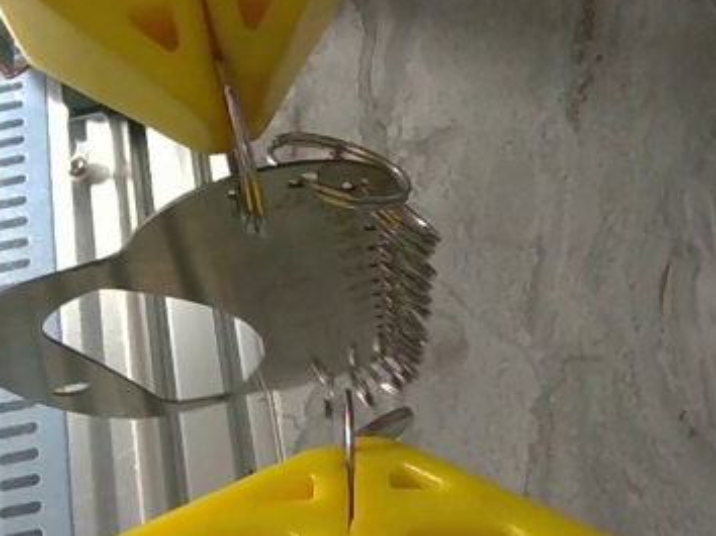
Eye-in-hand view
> How far is pixel (348, 290) away from pixel (21, 67), in inches?
12.8
> Is pixel (21, 67) farther from the camera than pixel (298, 373), or is it the other way around?
pixel (21, 67)
> how far is pixel (298, 373) from pixel (571, 7) in real life
Report lengths in inches.
12.6
